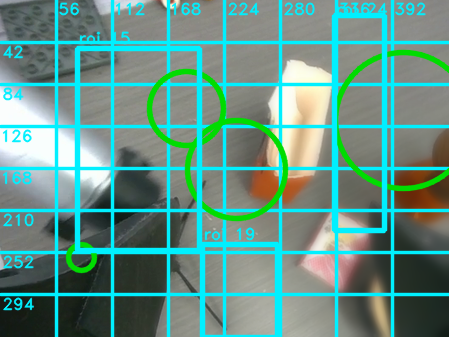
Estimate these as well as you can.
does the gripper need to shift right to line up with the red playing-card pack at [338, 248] yes
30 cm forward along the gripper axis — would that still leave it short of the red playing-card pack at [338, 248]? no
